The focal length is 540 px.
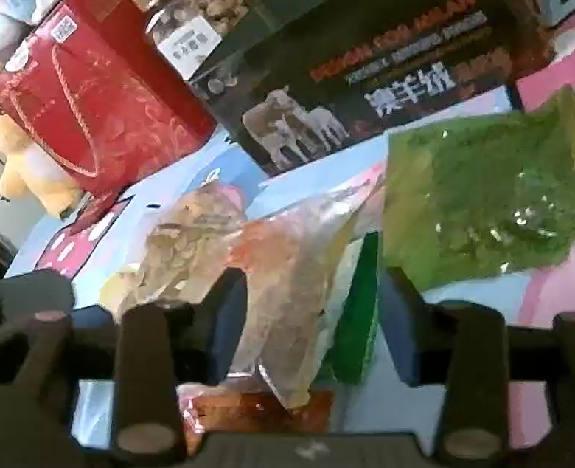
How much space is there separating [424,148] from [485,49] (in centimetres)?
7.1

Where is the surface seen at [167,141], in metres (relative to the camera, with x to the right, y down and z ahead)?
(-0.117, -0.088, 0.521)

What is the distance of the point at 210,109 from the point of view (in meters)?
0.333

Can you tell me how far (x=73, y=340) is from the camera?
87 millimetres

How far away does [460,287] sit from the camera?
0.625ft

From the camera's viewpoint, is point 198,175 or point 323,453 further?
point 198,175

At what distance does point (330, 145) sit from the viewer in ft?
1.052

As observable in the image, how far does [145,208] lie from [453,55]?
1.082 ft

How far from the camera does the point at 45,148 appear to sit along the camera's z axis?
587 millimetres

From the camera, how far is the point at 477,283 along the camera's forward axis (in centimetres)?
18.7

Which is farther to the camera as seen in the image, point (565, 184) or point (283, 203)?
point (283, 203)

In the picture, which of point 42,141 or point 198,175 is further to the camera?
point 42,141

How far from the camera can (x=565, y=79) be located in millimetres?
218

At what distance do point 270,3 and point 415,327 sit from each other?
349mm

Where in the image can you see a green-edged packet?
[360,312]

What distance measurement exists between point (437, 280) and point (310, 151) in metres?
0.155

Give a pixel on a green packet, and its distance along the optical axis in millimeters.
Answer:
(486, 194), 190 millimeters

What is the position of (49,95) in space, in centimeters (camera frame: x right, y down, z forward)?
(-24.6, -13.5, 51.6)

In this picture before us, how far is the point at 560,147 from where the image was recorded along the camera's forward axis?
18.1 centimetres
